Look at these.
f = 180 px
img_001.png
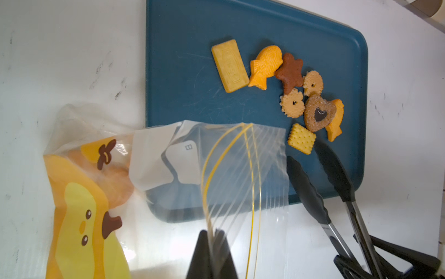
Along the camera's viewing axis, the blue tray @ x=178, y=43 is 210 mm out.
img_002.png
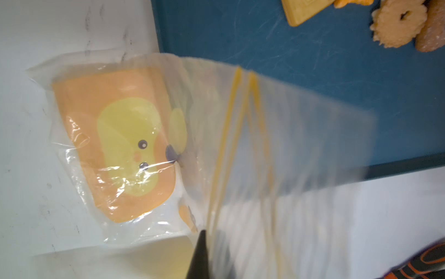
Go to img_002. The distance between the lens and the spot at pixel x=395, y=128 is 201 mm.
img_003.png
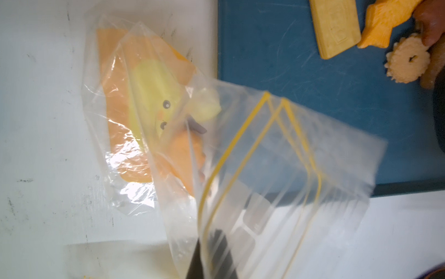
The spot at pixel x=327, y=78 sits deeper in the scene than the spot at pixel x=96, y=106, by 31 mm.
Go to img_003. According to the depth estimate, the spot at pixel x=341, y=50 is 167 mm from the camera.
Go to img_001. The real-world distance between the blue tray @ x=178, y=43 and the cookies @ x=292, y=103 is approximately 180 mm.
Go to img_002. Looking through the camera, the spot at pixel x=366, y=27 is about 154 mm away.
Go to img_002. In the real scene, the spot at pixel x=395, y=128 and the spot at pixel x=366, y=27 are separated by 108 mm, point to point.
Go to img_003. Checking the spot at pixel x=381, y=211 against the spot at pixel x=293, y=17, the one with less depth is the spot at pixel x=293, y=17.
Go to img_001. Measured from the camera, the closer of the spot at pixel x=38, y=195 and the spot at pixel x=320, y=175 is the spot at pixel x=38, y=195.
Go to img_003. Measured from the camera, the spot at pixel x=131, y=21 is 141 mm away.
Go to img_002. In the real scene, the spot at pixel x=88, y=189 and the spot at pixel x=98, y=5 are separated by 142 mm, point to point.
